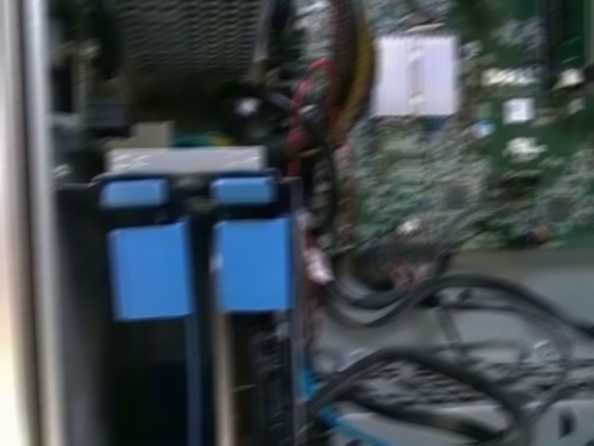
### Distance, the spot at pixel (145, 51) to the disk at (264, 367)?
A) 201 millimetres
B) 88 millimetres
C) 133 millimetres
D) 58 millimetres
C

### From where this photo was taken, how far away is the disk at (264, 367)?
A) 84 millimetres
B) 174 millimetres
B

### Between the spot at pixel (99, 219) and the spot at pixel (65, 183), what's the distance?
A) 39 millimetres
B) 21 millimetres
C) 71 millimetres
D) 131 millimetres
B

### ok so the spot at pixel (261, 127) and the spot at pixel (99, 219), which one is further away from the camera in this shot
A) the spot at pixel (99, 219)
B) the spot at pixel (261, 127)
B

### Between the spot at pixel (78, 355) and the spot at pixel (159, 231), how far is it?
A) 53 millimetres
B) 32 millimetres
A

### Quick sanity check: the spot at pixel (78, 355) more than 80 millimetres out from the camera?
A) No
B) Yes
B

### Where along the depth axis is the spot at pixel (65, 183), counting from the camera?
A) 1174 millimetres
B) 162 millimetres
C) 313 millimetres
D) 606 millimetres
B

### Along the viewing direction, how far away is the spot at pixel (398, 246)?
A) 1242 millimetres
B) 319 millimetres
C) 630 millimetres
B

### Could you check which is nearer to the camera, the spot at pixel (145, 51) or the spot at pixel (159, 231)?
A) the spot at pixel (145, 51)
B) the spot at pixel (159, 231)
B

